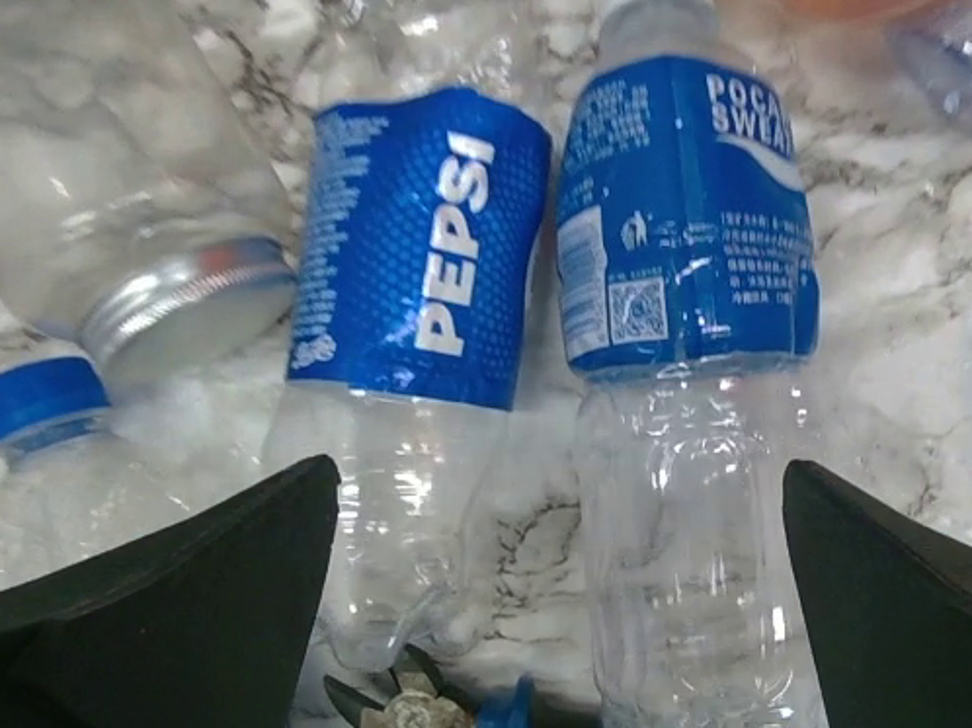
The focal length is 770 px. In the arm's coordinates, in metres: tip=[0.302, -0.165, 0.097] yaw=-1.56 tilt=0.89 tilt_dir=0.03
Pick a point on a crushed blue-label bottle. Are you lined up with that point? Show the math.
Crushed blue-label bottle: at (686, 233)
Going straight down, the gripper lands at: (571, 457)
Offset right in the image ≈ 0.027 m
Offset up in the image ≈ 0.052 m
Image right, in the arm's axes = (cos(yaw), sin(yaw)) = (cos(-1.56), sin(-1.56)) = (0.011, -1.000)
Image up, in the arm's axes = (-sin(yaw), cos(yaw)) = (1.000, 0.011)
Move = offset right × image right + offset up × image up = 0.027 × (0.011, -1.000) + 0.052 × (1.000, 0.011) = (0.052, -0.026) m
New position = tip + move = (0.302, -0.165) + (0.052, -0.026) = (0.354, -0.191) m
Length of the move = √(0.052² + (-0.026)²) = 0.058 m
Lined up (within 0.02 m)? 0.058 ≥ 0.02, so no
